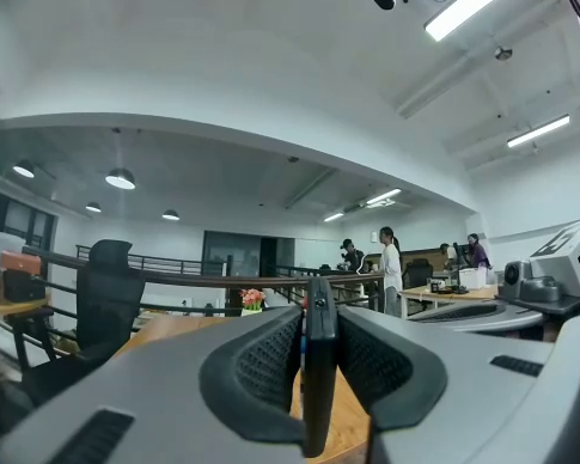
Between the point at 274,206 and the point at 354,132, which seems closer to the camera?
the point at 354,132

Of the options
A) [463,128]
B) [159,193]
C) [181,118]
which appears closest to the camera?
[181,118]

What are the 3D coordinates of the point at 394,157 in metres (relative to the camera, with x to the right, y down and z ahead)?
(1.465, -1.077, 2.179)

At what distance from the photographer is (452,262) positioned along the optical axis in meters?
3.098

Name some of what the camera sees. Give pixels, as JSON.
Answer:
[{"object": "slim black remote control", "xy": [318, 361]}]

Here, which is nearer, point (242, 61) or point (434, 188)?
point (242, 61)

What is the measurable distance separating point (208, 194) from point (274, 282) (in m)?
5.930

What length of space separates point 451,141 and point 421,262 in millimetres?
2906

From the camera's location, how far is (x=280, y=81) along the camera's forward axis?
173.5cm

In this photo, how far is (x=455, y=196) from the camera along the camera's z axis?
2718 mm

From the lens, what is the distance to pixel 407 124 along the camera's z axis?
2.466 metres

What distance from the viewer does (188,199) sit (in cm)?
609.6

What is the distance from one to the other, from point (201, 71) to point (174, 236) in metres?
5.819

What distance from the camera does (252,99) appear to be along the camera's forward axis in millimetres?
1577

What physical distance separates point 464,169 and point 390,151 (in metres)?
3.234

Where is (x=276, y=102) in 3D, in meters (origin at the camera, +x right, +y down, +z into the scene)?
(-0.181, -1.369, 1.668)

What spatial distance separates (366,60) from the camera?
1.774 m

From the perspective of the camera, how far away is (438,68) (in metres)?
1.500
